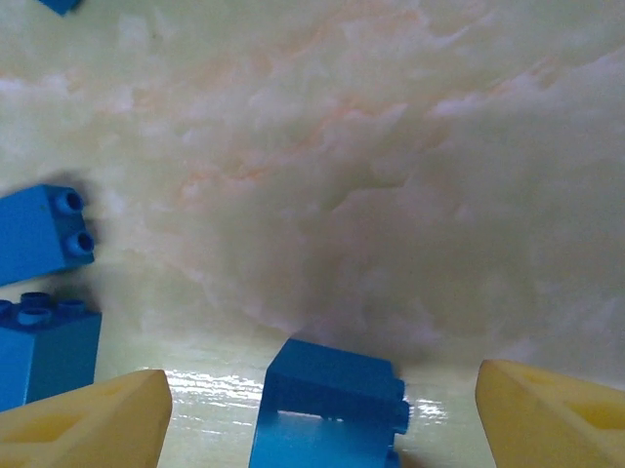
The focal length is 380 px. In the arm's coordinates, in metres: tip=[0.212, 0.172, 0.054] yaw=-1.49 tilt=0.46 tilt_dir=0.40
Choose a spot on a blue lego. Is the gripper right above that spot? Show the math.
Blue lego: at (326, 400)
Going straight down, the gripper lands at: (341, 334)
Error right in the image ≈ -0.001 m
Error up in the image ≈ -0.011 m
Image right, in the arm's axes = (cos(yaw), sin(yaw)) = (cos(-1.49), sin(-1.49)) = (0.081, -0.997)
Image up, in the arm's axes = (-sin(yaw), cos(yaw)) = (0.997, 0.081)
Move = error right · image right + error up · image up = -0.001 · (0.081, -0.997) + (-0.011) · (0.997, 0.081) = (-0.011, 0.000) m
Goal = tip + move = (0.212, 0.172) + (-0.011, 0.000) = (0.201, 0.172) m
Distance to move = √((-0.011)² + 0.000²) = 0.011 m
Lined up (within 0.02 m)? 0.011 < 0.02, so yes
